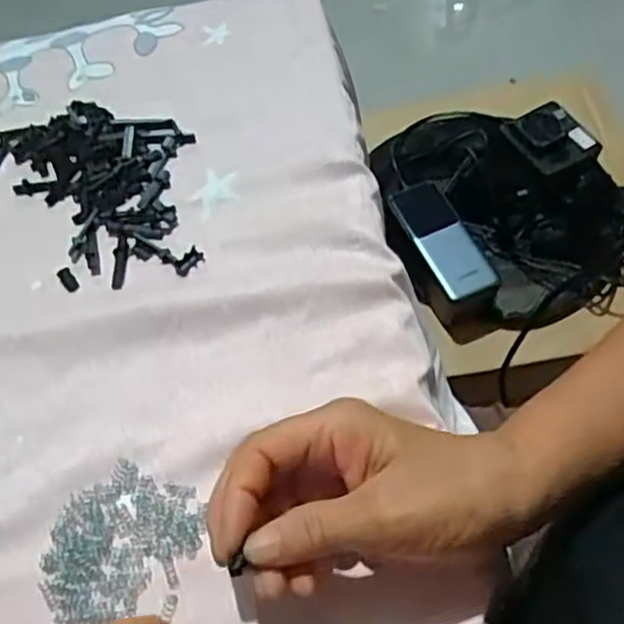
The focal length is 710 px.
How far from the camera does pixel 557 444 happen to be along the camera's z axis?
31.1 centimetres

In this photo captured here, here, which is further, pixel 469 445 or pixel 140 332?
pixel 140 332

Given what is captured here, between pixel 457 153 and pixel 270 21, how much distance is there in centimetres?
26.8

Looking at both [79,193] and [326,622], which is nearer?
[326,622]

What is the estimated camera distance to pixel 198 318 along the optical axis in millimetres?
403

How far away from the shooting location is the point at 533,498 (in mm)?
299

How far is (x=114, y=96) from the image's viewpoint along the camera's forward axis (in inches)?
19.18

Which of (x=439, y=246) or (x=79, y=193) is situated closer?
(x=79, y=193)

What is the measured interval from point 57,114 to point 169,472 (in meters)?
0.268

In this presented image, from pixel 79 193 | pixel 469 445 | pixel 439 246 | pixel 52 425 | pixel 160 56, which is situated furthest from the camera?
pixel 439 246

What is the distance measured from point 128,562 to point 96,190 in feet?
0.752

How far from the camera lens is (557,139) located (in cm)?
69.4

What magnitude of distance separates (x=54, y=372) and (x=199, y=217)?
125 millimetres

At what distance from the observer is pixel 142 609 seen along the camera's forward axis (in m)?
0.332

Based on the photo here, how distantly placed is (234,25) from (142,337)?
0.849 feet

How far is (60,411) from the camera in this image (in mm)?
385

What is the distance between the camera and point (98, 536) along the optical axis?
0.347 metres

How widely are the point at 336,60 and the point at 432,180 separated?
232 millimetres

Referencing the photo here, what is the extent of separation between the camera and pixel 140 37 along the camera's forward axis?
1.707ft

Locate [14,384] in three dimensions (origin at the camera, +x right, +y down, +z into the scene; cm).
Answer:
(-16.5, 4.0, 39.4)

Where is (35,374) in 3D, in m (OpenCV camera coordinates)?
(-0.154, 0.035, 0.396)

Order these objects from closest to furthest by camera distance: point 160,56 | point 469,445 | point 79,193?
point 469,445 → point 79,193 → point 160,56

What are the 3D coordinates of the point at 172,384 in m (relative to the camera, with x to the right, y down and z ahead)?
(-0.075, 0.039, 0.384)
